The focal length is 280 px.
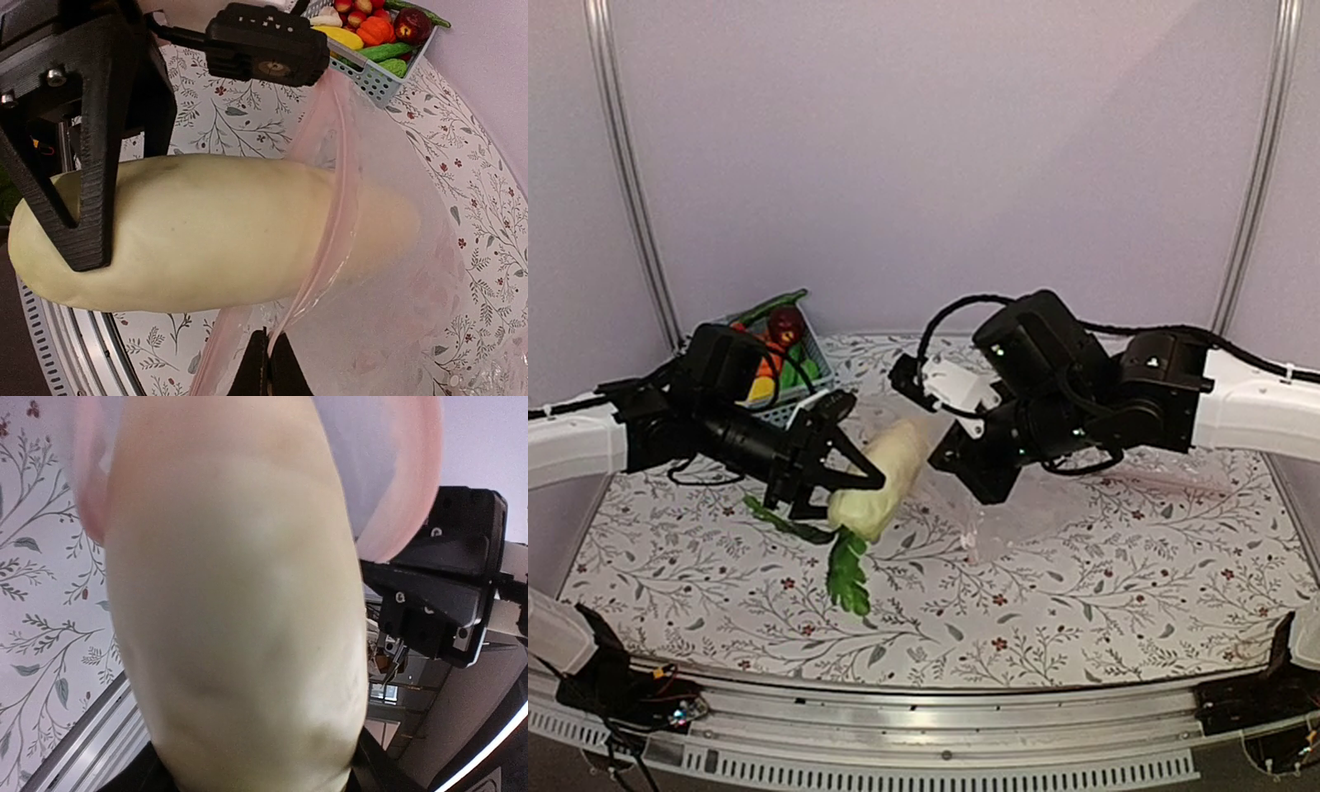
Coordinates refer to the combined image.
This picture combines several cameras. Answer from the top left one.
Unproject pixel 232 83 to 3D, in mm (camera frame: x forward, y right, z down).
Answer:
(422, -52, -180)

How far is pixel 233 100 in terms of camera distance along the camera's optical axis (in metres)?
0.409

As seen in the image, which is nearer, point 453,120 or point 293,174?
point 293,174

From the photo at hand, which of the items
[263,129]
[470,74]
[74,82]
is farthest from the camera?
[470,74]

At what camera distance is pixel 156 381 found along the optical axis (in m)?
0.259

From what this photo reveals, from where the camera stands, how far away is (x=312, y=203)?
0.105 metres

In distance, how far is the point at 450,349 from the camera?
0.289 meters

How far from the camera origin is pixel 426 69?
0.488 m

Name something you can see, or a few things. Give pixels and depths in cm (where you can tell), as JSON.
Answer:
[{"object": "clear zip-top bag", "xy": [414, 282]}, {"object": "blue basket", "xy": [381, 76], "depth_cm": 36.5}, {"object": "green cucumber", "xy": [384, 51], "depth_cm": 41.5}, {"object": "vegetable", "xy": [182, 238], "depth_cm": 8.9}, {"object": "pinkish zipper strip", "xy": [343, 188]}]

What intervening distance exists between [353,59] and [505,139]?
0.379m

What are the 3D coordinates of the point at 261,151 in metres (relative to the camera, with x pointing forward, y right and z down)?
(0.378, -0.004, -0.060)

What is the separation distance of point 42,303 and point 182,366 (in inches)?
8.19

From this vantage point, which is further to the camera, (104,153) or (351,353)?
(351,353)

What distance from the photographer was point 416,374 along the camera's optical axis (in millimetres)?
277

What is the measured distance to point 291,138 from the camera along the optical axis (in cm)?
38.9

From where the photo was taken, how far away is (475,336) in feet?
0.970

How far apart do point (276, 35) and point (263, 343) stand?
0.365 feet

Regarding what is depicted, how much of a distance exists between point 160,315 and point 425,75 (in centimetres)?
62.4
